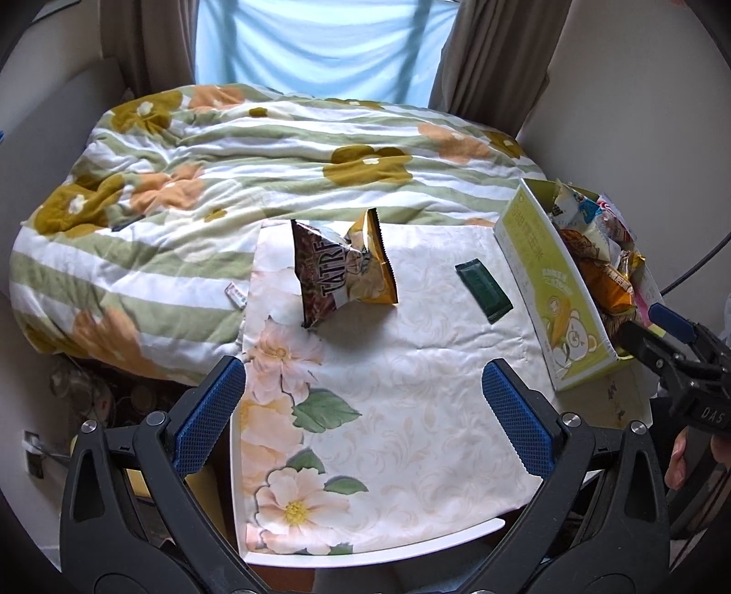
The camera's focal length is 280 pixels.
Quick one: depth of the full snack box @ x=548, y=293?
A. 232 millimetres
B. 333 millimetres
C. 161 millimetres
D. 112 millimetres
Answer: B
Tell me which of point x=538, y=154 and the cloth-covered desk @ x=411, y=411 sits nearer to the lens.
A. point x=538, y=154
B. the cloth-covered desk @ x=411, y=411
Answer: B
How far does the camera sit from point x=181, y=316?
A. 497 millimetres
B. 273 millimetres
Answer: A
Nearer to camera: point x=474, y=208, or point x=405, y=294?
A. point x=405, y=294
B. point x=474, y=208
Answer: A
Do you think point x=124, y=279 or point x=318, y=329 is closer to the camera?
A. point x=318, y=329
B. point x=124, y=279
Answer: A
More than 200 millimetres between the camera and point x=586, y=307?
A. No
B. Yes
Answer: B
